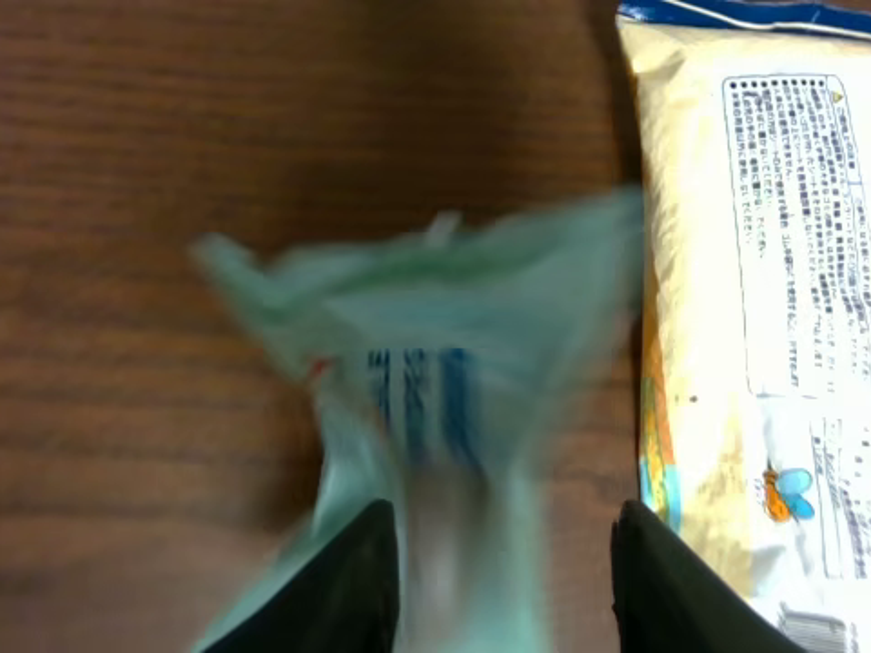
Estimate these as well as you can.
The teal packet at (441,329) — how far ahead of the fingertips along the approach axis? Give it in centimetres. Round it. 8 centimeters along the approach axis.
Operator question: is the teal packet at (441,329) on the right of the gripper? No
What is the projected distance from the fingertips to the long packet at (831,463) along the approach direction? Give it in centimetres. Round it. The long packet at (831,463): 5 centimeters.
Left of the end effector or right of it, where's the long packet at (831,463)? Right for the long packet at (831,463).
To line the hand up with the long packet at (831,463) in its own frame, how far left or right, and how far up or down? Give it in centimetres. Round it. Move 9 centimeters right and 3 centimeters down.
